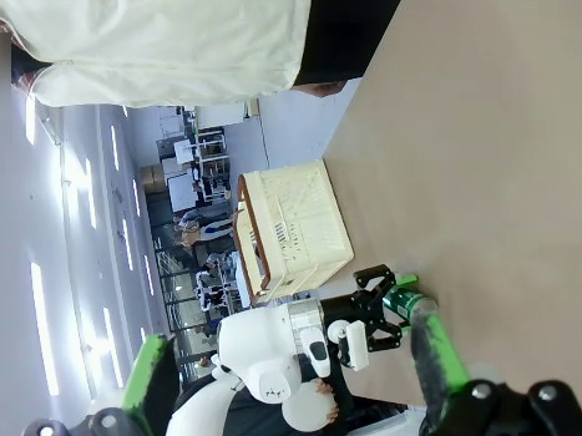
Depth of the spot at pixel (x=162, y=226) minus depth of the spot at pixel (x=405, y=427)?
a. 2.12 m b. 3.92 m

b

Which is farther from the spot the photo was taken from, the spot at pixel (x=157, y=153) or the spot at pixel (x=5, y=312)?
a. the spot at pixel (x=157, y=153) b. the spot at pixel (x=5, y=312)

a

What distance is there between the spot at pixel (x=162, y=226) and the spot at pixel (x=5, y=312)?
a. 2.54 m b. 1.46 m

a

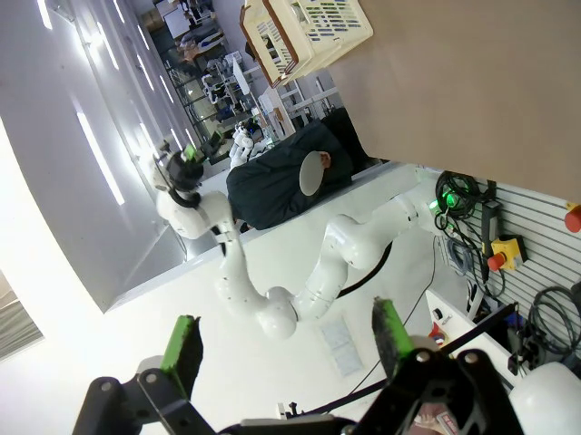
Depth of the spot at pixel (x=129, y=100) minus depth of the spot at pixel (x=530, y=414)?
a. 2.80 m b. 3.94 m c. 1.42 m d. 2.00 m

b

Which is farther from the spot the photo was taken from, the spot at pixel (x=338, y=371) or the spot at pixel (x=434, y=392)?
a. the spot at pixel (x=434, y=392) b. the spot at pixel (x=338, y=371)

b

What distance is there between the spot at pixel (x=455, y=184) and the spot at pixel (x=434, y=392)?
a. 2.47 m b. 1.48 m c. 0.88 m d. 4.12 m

c

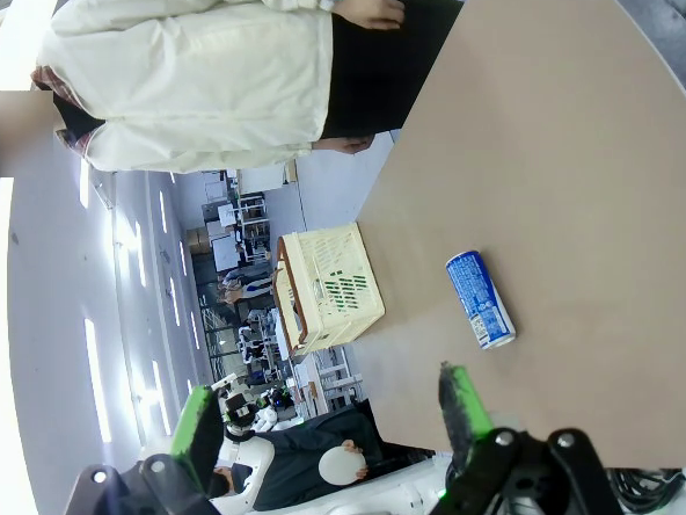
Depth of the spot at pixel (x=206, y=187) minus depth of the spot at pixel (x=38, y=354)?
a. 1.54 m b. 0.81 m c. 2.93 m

c

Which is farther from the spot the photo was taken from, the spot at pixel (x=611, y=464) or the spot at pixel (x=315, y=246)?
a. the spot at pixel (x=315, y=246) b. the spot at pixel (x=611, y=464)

a

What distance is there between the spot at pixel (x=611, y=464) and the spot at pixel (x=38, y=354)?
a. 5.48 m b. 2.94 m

b

